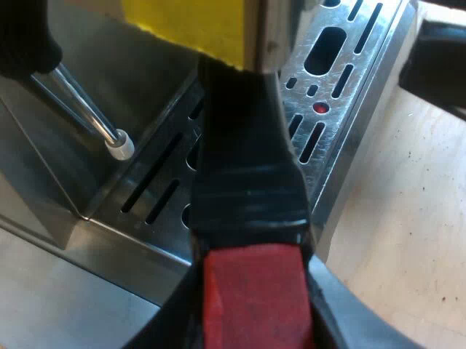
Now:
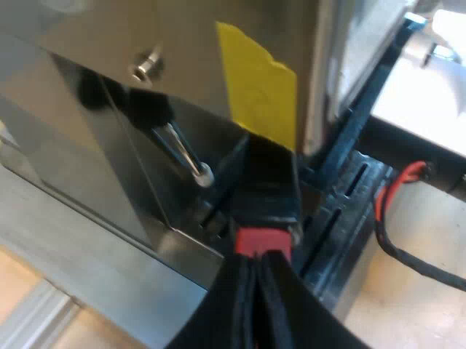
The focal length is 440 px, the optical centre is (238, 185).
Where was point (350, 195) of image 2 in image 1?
[306, 159]
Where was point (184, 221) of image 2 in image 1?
[100, 206]
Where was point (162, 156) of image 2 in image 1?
[54, 119]
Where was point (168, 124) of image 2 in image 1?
[56, 71]
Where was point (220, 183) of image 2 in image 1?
[145, 155]
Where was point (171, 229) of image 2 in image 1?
[82, 218]
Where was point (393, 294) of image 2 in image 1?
[359, 272]
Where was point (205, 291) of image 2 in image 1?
[134, 295]
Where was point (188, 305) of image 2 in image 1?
[111, 315]
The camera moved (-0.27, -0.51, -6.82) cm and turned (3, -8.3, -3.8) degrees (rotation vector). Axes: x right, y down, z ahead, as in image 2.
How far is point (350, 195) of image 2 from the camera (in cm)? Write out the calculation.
In image 1: (306, 159)
Lens distortion: small
Corrected for the turn = (306, 159) rotated by (-3, 8.3, 3.8) degrees = (374, 188)
Shift in x = 374 - 350 = 24 px
Pixels from centre = 374 - 238 = 136 px
Depth = (focal length · move right - pixels from centre · move ahead) / shift = (440 · (-0.27) - 136 · (-6.82)) / 24 = (-118.8 - (-927.52)) / 24 = 808.72 / 24 = 33.7 cm
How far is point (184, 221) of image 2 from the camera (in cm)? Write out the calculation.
In image 1: (100, 206)
Lens distortion: small
Corrected for the turn = (100, 206) rotated by (-3, 8.3, 3.8) degrees = (165, 221)
Shift in x = 165 - 184 = -19 px
Pixels from centre = 165 - 238 = -73 px
Depth = (focal length · move right - pixels from centre · move ahead) / shift = (440 · (-0.27) - (-73) · (-6.82)) / (-19) = (-118.8 - 497.86) / (-19) = -616.66 / (-19) = 32.5 cm
